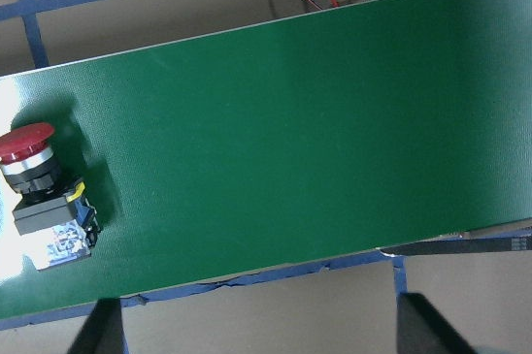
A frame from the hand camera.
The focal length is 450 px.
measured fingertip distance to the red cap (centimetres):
15.5
